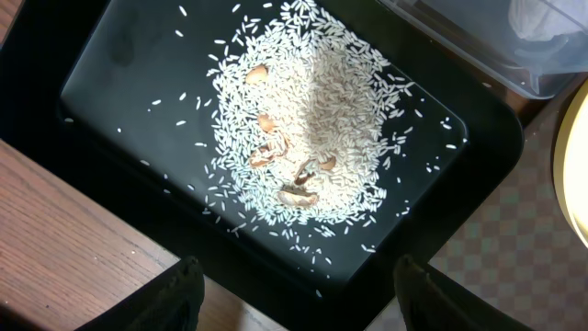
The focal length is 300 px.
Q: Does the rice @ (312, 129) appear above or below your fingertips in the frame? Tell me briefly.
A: In the frame, the rice @ (312, 129) is above the fingertips.
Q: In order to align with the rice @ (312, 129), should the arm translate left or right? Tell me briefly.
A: To bring the tool in line with the rice @ (312, 129), nudge it right.
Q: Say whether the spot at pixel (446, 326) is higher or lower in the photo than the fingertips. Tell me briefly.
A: In the photo, the spot at pixel (446, 326) appears lower than the fingertips.
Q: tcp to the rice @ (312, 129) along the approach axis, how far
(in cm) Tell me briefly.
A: The rice @ (312, 129) lies ahead of the gripper tips, along the gripper axis, by 12.1 cm.
